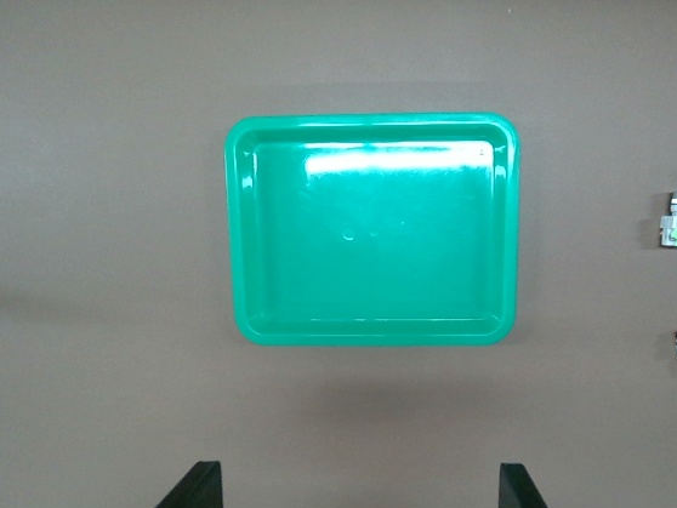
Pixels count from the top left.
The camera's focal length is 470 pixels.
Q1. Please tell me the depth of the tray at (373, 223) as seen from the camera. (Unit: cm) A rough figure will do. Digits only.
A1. 57

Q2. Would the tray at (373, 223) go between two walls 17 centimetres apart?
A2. no

